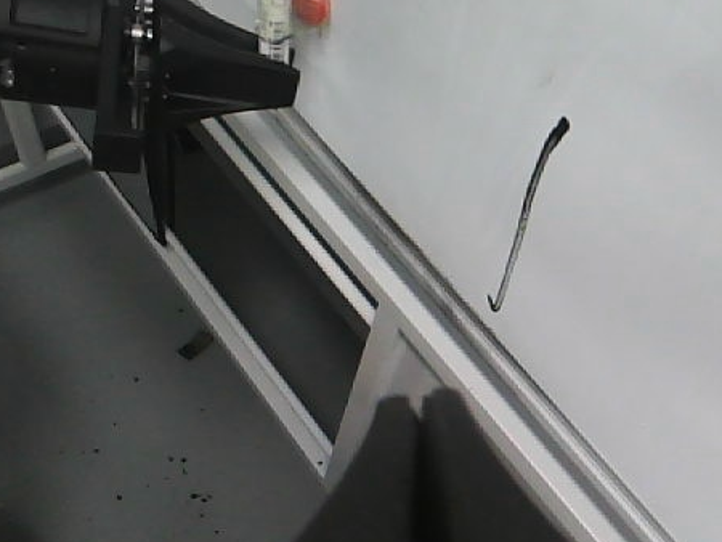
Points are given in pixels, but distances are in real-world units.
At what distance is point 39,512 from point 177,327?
318mm

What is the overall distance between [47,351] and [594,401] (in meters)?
1.073

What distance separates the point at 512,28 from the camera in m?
0.273

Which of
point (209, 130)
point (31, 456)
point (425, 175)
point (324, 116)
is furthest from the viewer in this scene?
point (31, 456)

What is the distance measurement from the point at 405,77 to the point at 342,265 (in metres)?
0.185

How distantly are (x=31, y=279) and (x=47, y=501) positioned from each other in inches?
13.80

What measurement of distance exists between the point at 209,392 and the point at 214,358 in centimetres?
5.4

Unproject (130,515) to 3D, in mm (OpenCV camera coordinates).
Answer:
(-317, 338, 1143)

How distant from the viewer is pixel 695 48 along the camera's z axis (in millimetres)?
217

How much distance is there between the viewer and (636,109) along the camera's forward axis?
24.4 cm

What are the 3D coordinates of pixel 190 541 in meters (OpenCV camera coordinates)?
(-0.234, 0.373, 1.134)

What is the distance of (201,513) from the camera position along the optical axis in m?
1.155

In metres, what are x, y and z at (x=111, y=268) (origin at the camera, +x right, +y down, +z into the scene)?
(-0.401, -0.005, 1.315)

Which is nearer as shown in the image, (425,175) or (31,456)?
(425,175)

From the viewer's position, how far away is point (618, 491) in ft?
1.178

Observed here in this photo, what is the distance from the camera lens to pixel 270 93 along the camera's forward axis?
390 millimetres

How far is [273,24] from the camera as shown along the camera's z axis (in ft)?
1.208

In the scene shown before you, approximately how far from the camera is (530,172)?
0.302 meters

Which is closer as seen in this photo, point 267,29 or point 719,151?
point 719,151

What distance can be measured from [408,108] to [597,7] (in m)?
0.124

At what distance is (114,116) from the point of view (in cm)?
32.4

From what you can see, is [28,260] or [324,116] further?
[28,260]

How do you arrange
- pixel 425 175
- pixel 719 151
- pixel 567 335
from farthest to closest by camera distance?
1. pixel 425 175
2. pixel 567 335
3. pixel 719 151
